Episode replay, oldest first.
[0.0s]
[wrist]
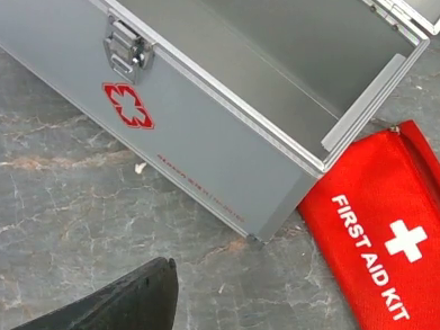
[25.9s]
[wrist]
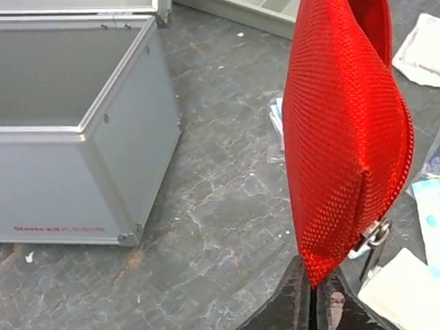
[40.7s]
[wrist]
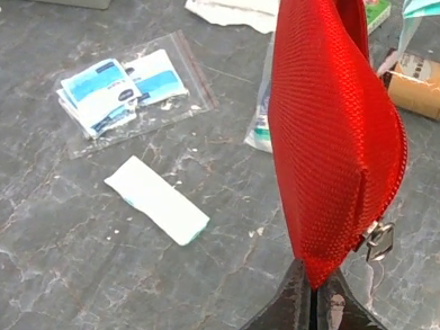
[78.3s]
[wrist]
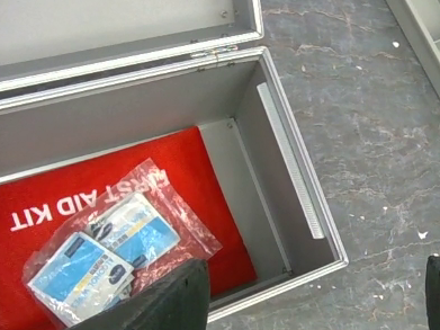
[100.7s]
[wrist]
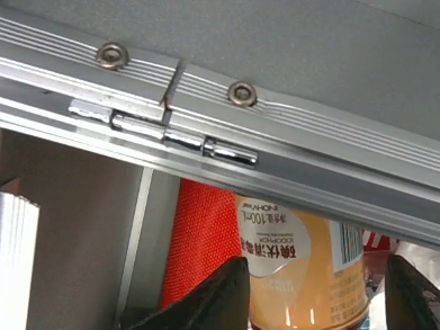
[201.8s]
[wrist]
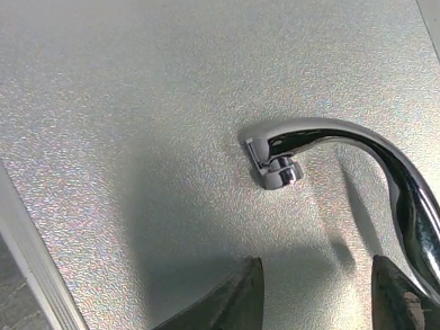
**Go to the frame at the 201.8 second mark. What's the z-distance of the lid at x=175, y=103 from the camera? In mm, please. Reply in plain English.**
About 151 millimeters from the camera.

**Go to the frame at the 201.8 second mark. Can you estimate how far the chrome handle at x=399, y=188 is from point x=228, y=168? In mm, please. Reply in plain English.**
Estimated: 52 millimeters.

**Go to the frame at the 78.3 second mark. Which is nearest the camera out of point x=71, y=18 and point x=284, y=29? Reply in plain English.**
Point x=71, y=18 sits closer.

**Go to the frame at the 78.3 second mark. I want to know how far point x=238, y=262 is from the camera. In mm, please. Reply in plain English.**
398 millimeters from the camera.

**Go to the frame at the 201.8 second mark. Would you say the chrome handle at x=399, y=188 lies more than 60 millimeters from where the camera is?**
Yes

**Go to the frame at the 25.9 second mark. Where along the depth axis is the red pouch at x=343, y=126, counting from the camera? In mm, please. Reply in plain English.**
Estimated at 105 millimeters.

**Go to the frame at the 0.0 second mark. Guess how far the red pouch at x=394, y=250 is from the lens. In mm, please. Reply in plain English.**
The camera is 376 millimeters from the red pouch at x=394, y=250.

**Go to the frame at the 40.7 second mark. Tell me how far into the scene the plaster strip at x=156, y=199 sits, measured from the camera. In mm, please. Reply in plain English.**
The plaster strip at x=156, y=199 sits about 399 millimeters away.

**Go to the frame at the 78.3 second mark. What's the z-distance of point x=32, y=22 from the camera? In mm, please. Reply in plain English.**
329 millimeters from the camera.

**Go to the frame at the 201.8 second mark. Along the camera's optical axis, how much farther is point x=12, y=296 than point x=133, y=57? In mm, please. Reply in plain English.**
Roughly 145 millimeters.

